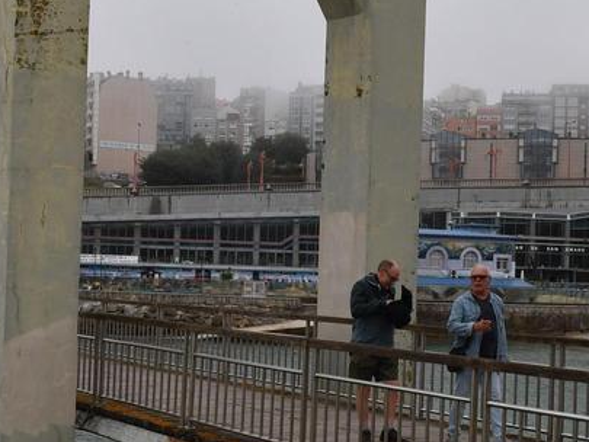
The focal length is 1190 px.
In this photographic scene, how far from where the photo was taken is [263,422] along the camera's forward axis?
32.7ft

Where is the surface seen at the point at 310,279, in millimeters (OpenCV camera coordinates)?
(883, 3341, 67078)

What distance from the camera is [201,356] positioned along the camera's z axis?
10583 mm

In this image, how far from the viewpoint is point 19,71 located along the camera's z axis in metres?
10.1

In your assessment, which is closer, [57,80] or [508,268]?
[57,80]

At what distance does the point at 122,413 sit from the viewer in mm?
11041

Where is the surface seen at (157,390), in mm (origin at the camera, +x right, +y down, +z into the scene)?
(-1324, 1638, 11384)

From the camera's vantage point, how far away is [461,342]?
9785 mm

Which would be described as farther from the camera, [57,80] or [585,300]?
[585,300]

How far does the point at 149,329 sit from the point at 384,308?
264 cm

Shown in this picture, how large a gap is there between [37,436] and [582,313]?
52.3 meters

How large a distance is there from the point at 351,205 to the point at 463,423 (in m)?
2.60

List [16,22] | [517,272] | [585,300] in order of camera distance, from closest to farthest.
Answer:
1. [16,22]
2. [585,300]
3. [517,272]

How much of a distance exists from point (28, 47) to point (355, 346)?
3.89m

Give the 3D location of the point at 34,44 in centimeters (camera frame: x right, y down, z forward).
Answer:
(-224, -151, 1014)

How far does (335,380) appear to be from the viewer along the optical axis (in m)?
8.83

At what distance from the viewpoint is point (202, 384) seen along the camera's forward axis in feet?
35.0

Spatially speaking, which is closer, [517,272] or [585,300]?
[585,300]

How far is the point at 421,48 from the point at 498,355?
4.10 metres

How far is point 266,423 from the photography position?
1015cm

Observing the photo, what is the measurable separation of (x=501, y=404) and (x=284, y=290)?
179 feet

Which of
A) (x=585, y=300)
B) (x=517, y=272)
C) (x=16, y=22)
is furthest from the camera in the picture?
(x=517, y=272)

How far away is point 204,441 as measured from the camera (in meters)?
9.83
